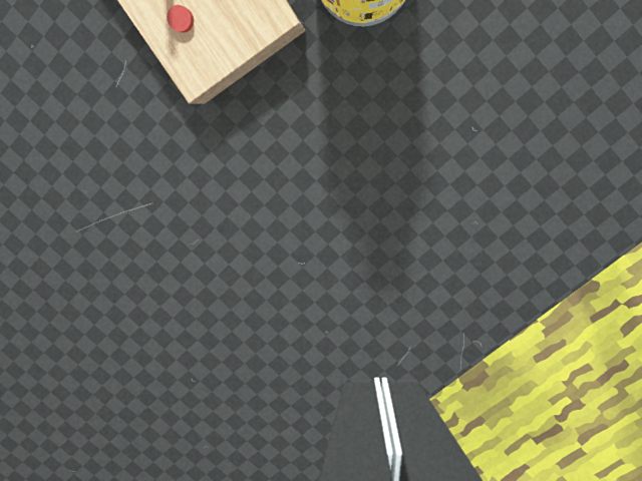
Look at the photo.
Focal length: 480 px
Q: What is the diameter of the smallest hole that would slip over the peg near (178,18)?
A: about 0.6 in
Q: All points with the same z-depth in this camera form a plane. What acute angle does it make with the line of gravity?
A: about 73°
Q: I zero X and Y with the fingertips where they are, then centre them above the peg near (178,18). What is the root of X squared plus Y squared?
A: about 6.2 in
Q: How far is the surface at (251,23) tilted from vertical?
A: about 90°
